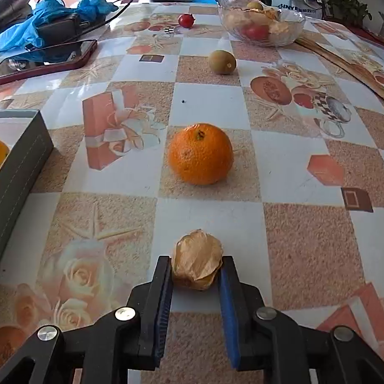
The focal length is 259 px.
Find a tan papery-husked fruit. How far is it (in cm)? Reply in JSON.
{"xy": [197, 256], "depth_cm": 11.0}
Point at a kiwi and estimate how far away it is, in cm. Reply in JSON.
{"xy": [222, 62], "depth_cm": 22.2}
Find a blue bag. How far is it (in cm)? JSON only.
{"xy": [19, 35], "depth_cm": 27.6}
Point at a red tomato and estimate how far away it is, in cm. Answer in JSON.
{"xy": [186, 19], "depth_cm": 31.0}
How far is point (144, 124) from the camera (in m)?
0.19
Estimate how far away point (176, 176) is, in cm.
16.2
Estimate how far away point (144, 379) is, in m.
0.10
